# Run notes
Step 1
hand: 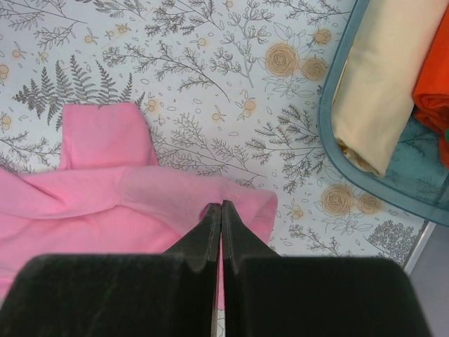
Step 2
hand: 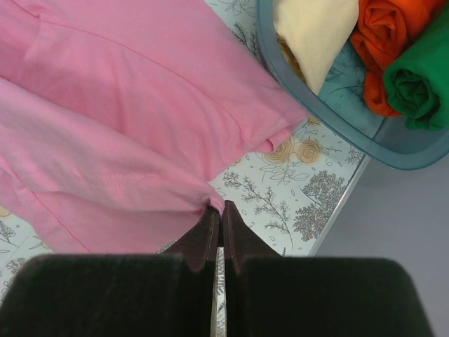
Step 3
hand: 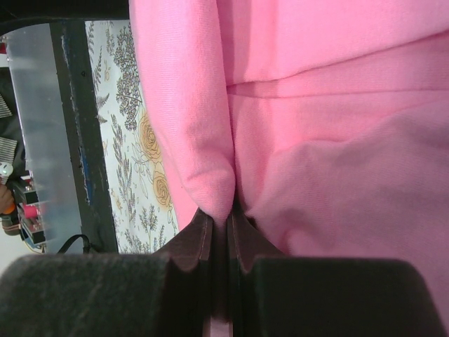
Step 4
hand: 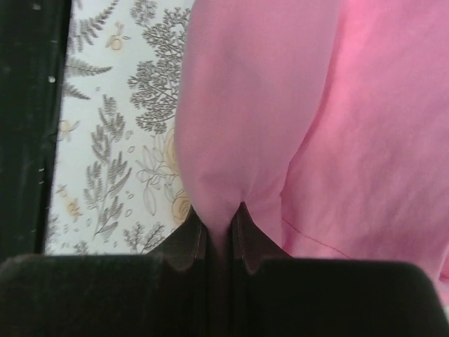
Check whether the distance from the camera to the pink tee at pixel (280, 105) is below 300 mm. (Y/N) Y
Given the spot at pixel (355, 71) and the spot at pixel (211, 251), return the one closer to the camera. The spot at pixel (211, 251)
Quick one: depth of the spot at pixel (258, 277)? About 44 mm
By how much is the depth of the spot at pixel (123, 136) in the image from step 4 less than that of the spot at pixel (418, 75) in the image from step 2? 49 mm
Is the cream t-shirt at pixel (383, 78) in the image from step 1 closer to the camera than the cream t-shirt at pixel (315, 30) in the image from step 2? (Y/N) N
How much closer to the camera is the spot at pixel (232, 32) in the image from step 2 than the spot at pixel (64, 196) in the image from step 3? 203 mm
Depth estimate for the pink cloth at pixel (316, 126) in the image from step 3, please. About 108 mm
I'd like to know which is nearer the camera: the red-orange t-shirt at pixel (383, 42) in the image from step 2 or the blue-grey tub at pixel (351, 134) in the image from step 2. The blue-grey tub
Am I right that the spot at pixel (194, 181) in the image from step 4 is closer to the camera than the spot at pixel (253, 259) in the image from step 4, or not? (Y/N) N
